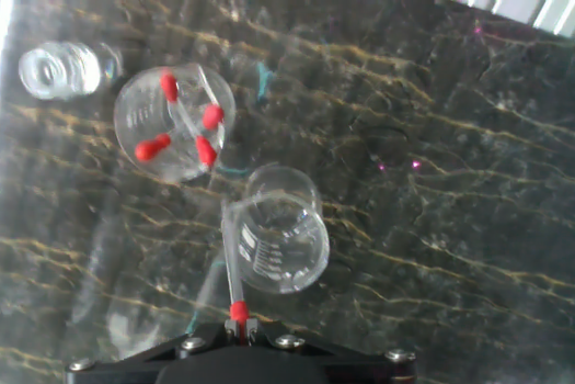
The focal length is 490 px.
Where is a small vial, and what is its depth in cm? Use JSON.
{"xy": [53, 69], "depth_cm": 41.3}
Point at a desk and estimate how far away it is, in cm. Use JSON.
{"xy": [466, 165], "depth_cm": 46.9}
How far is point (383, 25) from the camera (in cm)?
44.0
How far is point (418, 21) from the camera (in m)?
0.44
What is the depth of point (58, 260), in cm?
54.4
